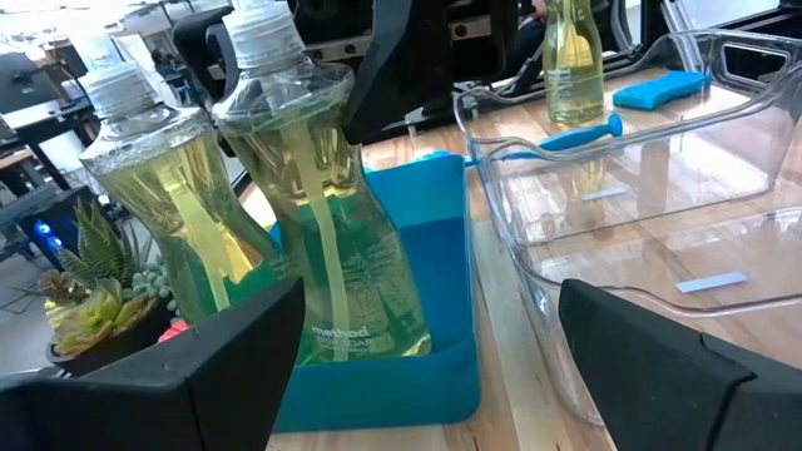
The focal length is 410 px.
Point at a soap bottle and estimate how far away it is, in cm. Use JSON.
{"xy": [152, 158], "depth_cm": 19.1}
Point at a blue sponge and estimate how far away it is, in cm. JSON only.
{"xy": [647, 94], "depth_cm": 54.3}
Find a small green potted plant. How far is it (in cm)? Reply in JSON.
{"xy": [109, 295], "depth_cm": 33.5}
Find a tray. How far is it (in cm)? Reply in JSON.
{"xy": [414, 390], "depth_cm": 23.0}
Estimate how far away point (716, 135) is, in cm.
32.7
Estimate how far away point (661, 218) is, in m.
0.35
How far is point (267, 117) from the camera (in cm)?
16.6
